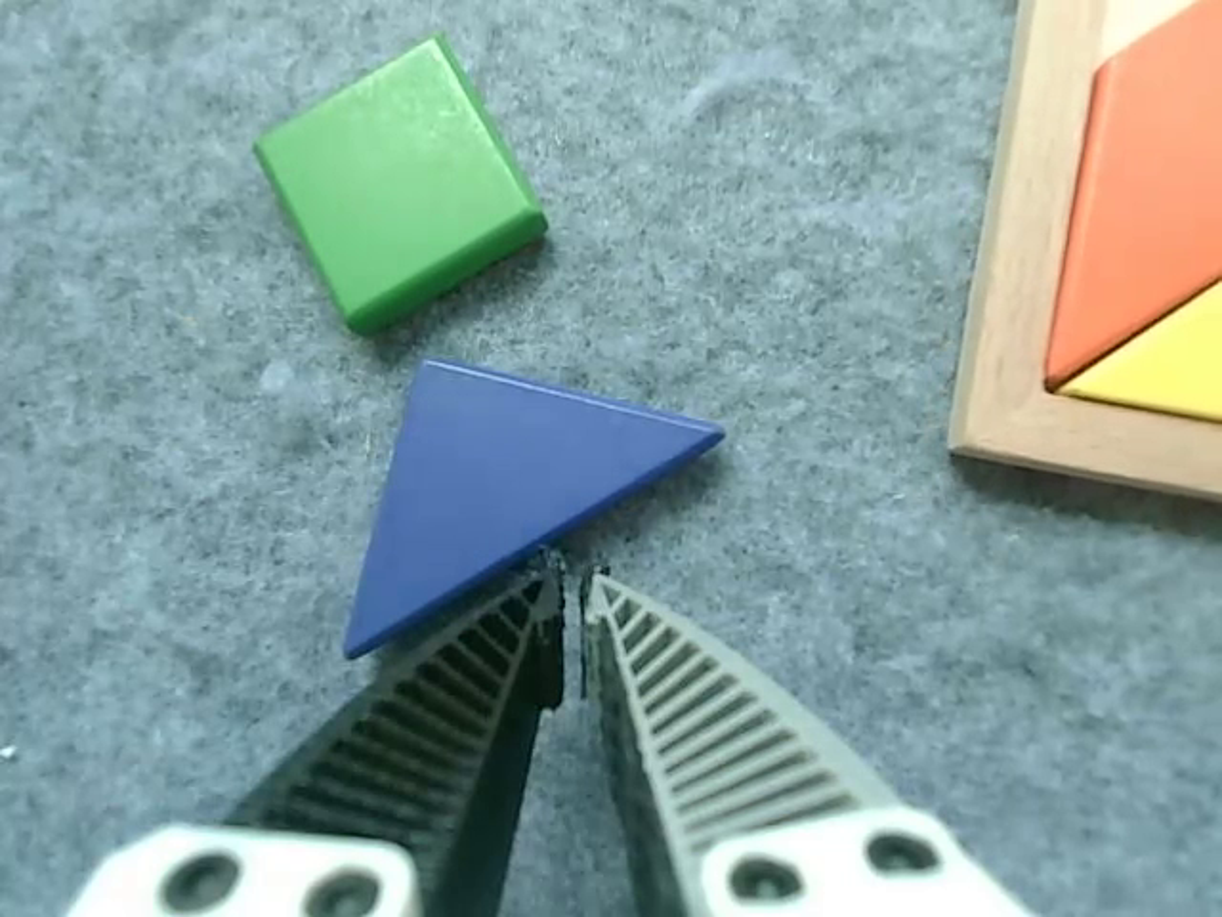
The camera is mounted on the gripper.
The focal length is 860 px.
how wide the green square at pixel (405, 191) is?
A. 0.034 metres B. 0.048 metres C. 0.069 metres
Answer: A.
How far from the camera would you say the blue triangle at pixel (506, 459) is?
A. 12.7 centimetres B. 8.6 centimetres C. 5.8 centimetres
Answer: A.
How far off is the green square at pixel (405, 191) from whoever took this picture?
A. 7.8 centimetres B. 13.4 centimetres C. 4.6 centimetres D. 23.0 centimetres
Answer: B.
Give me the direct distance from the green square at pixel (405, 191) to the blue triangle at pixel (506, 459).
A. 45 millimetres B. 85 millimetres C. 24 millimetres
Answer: A.
